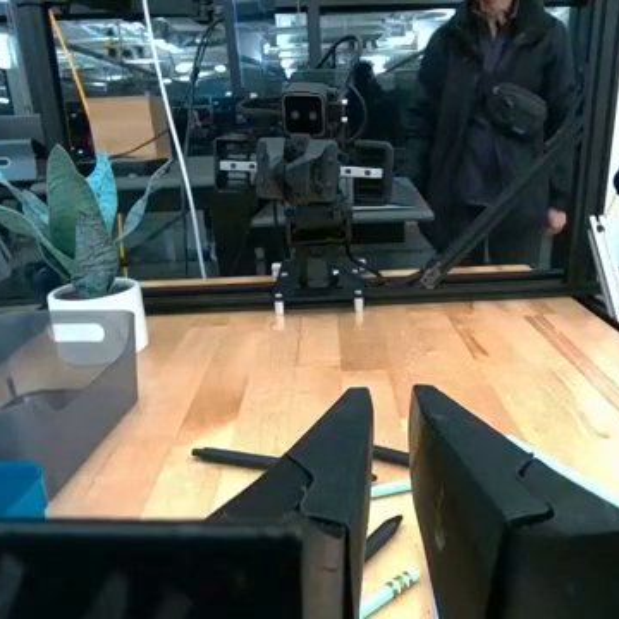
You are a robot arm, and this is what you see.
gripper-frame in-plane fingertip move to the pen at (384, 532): right by 0.6 inches / down by 7.3 inches
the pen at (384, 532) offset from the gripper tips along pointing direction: 7.0 inches
